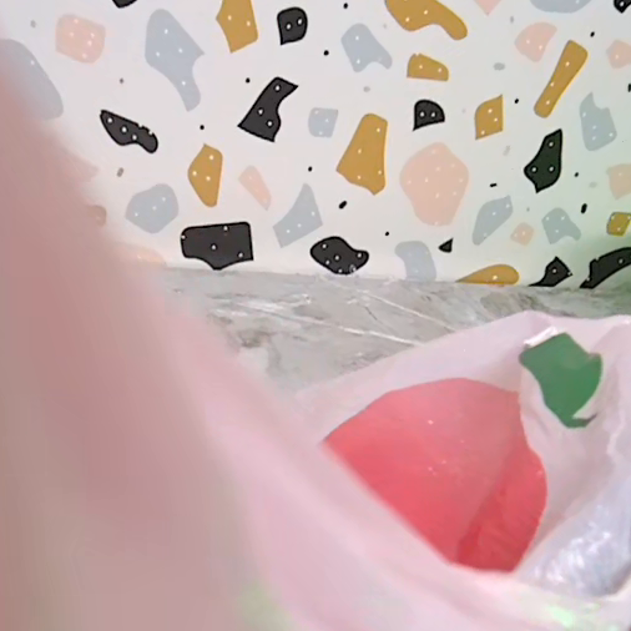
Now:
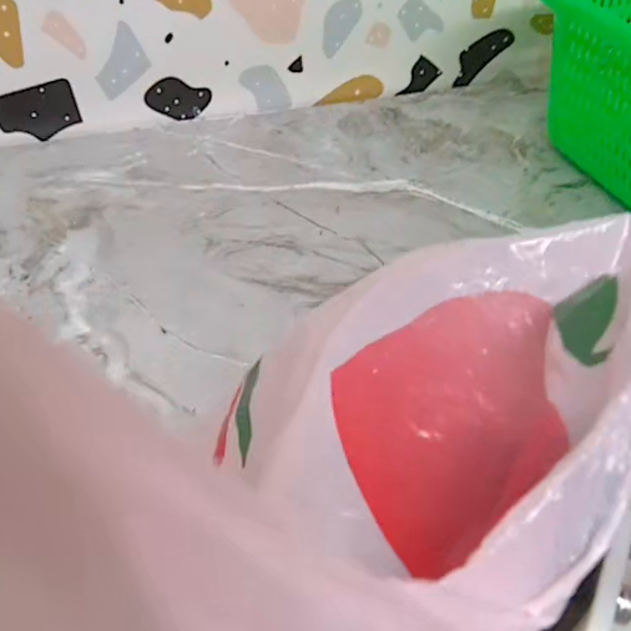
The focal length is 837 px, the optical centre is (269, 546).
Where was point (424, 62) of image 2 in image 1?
[558, 263]
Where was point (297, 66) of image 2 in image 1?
[447, 247]
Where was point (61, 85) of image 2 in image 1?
[243, 227]
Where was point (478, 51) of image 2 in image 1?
[606, 262]
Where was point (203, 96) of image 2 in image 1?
[361, 257]
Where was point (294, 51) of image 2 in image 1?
[447, 234]
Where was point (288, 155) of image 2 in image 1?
[436, 318]
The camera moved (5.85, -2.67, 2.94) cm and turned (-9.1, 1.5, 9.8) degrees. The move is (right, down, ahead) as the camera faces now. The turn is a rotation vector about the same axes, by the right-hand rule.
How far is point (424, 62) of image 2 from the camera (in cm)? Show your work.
In image 1: (558, 263)
Lens distortion: small, but non-square pixels can throw off triangulation
Estimated depth ≈ 65.3 cm
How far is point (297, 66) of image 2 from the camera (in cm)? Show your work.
In image 1: (447, 247)
Lens distortion: small, but non-square pixels can throw off triangulation
Estimated depth ≈ 62.1 cm
